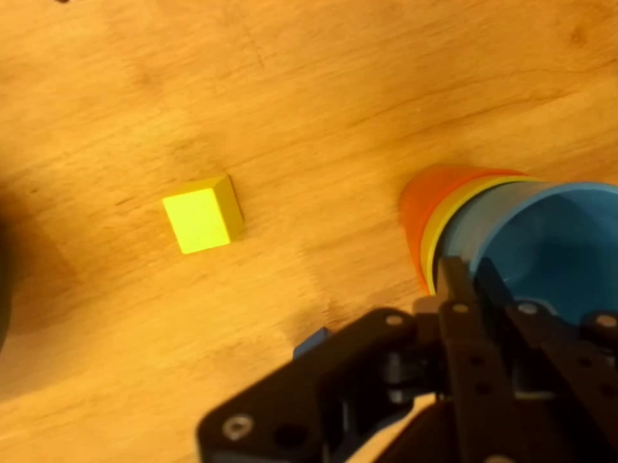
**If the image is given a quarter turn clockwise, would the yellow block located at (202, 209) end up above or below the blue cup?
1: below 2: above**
2

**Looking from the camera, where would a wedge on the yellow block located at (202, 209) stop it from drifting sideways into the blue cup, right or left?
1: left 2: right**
2

